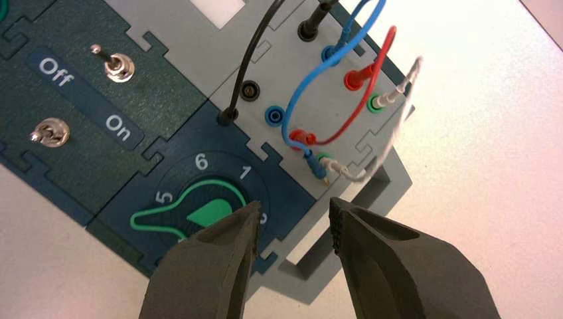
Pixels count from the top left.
Where along the depth axis is pixel <249, 96>, counting from the camera? Report lengths in cm.
=> Roughly 18.3 centimeters.
Can you measure pixel <40, 37> to pixel <441, 139>? Report lengths in cm.
=> Roughly 35.0 centimeters.
How far from the camera would you say pixel <108, 43> is? Report lengths in cm.
=> Roughly 16.7 centimeters.
